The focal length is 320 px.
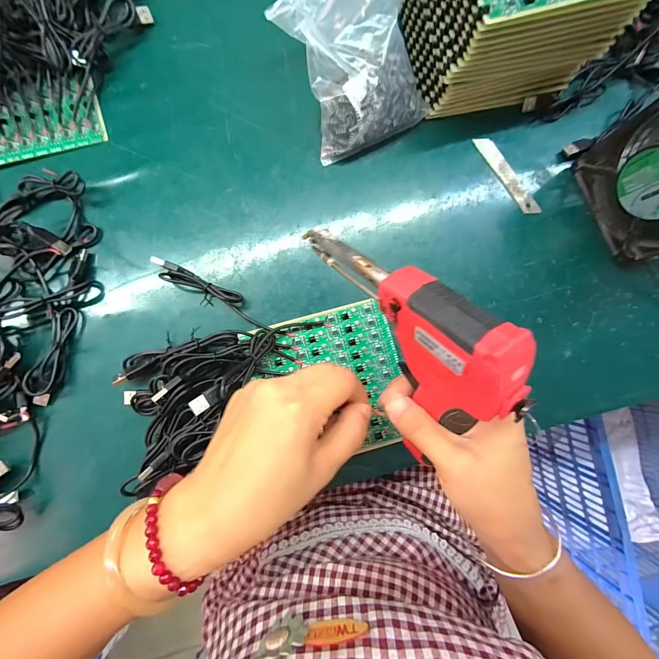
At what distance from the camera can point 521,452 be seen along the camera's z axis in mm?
191

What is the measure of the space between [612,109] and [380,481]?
48.8 centimetres

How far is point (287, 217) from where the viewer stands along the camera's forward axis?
0.328 meters

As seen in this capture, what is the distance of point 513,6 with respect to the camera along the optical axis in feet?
0.795

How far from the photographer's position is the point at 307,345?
31.5cm

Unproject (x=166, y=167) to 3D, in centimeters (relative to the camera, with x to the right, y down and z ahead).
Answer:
(-16.9, -16.8, 32.8)

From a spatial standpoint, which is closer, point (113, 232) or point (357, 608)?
point (357, 608)

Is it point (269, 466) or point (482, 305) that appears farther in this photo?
point (482, 305)

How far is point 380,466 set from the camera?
12.30 inches

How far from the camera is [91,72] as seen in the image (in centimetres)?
32.4

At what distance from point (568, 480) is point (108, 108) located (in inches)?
41.94

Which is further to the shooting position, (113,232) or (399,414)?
(113,232)

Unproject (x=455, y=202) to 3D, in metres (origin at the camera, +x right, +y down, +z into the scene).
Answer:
(0.130, -0.131, 0.327)

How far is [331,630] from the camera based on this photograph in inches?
7.99

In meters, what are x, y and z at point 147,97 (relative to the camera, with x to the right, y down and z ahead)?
(-0.191, -0.244, 0.332)

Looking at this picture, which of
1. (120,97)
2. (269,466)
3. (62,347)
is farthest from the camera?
(120,97)

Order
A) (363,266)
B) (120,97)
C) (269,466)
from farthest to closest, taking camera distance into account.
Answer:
(120,97)
(363,266)
(269,466)

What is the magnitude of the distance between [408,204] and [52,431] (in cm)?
41.4

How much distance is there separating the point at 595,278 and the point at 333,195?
0.288m

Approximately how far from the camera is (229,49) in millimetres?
340

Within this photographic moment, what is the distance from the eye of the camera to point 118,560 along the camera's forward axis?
0.169 meters

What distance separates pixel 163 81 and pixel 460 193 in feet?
1.099

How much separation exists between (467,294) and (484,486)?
0.201 meters
